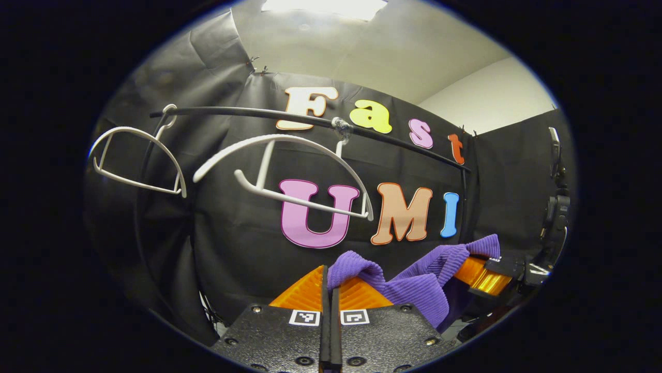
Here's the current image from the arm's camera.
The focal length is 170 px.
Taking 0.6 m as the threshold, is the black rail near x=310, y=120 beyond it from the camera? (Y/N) N
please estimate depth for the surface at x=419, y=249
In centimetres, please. 64.8
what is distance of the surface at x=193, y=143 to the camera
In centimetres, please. 39.5
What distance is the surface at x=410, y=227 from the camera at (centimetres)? 64.8
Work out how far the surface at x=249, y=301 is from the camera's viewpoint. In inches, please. 18.1
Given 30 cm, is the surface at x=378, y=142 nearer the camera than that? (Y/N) N
